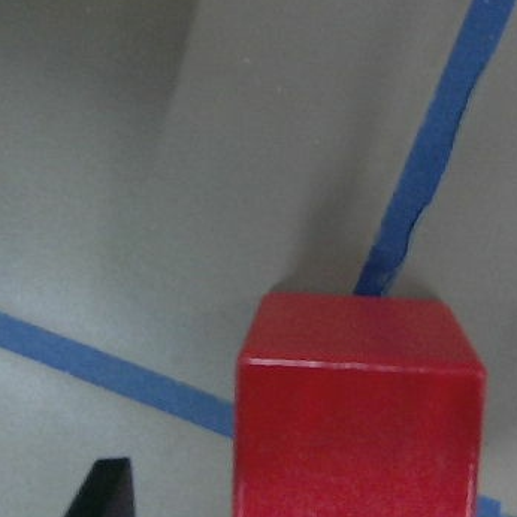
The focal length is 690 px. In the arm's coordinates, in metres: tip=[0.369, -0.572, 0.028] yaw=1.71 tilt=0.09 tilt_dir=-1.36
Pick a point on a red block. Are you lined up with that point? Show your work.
Red block: at (360, 395)
Where the gripper would land: (341, 474)
Offset right in the picture ≈ 0.004 m
Offset up in the picture ≈ 0.028 m
Picture right, in the arm's axes = (cos(yaw), sin(yaw)) = (cos(1.71), sin(1.71)) = (-0.139, 0.990)
Picture up, in the arm's axes = (-sin(yaw), cos(yaw)) = (-0.990, -0.139)
Move = offset right * picture right + offset up * picture up = 0.004 * (-0.139, 0.990) + 0.028 * (-0.990, -0.139) = (-0.028, 0.000) m
Target = tip + move = (0.369, -0.572) + (-0.028, 0.000) = (0.341, -0.572) m
Length of the move = sqrt((-0.028)^2 + 0.000^2) = 0.028 m
Lined up (within 0.02 m)? 0.028 >= 0.02, so no
